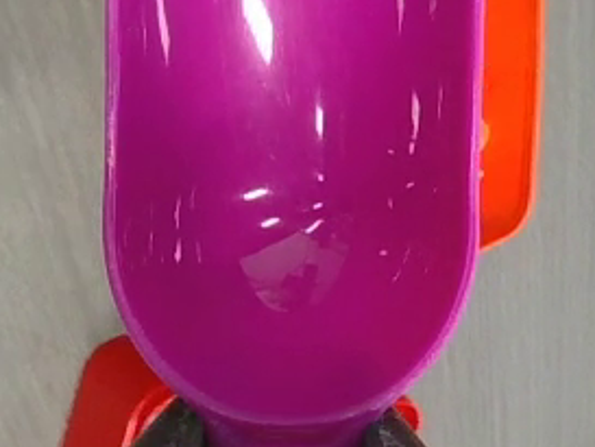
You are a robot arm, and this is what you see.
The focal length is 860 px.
Pixel (179, 16) — depth? 132 mm
In this picture, how far from the camera is pixel (567, 251)? 613 mm
Along the optical axis, what's the offset from pixel (386, 40) to pixel (18, 31)? 206 mm
Estimate the true distance between pixel (18, 31) and pixel (386, 40). 244 mm
how far is it pixel (158, 197) to pixel (593, 321) 593 mm
Need depth of pixel (199, 349) from the camera. 124 mm
